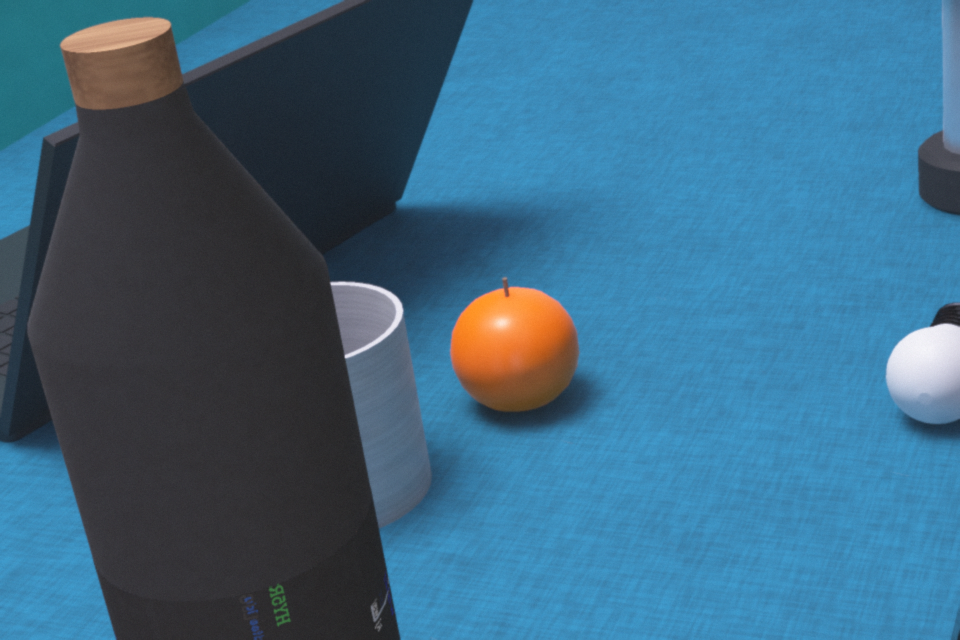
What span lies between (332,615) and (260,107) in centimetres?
45.5

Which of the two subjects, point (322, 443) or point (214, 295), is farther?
point (322, 443)

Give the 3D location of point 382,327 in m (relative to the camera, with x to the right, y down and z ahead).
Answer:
(-0.048, 0.004, 0.810)

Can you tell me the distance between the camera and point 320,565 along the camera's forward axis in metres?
0.482

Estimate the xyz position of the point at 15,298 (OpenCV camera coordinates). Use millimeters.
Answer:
(-301, -14, 1060)

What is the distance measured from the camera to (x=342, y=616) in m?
0.493

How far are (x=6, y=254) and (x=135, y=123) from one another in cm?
73.3

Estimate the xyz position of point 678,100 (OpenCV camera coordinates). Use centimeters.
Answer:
(15.3, -16.9, 126.2)

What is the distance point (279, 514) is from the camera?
1.534ft

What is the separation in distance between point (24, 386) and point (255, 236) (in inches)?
18.37

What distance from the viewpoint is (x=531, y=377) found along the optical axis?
0.829 m

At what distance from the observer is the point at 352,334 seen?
2.704ft

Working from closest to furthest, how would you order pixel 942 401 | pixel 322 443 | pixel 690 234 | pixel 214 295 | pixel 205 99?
pixel 214 295, pixel 322 443, pixel 942 401, pixel 205 99, pixel 690 234

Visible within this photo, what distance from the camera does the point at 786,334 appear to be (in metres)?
0.898

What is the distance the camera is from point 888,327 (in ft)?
2.917

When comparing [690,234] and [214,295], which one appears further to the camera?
[690,234]

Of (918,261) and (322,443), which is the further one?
(918,261)

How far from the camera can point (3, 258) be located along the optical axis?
3.696ft

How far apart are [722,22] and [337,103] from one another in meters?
0.565

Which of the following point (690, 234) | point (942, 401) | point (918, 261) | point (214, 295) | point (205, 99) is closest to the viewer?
point (214, 295)

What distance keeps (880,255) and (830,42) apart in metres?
0.416

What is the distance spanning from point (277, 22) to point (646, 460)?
3.111ft

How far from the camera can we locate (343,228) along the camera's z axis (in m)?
1.090
